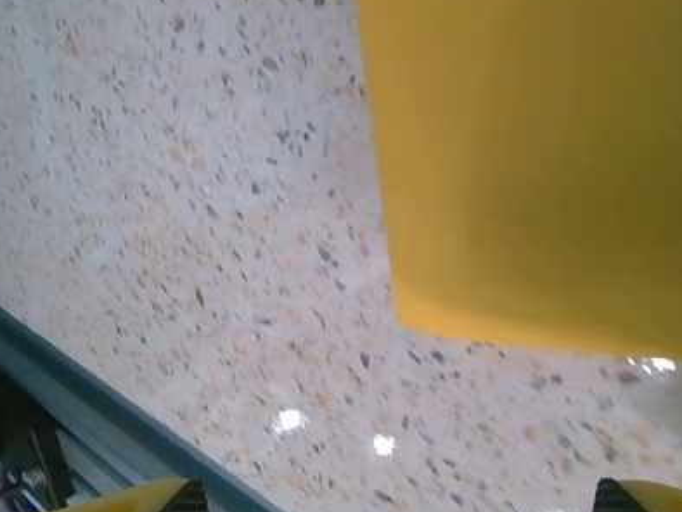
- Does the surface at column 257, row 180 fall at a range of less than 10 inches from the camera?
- yes
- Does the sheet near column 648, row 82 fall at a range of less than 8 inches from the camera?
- yes
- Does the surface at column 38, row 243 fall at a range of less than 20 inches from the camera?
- yes
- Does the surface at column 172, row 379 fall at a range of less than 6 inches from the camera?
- no
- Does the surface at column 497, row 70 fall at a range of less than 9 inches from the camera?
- yes
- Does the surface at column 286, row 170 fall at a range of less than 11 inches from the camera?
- yes
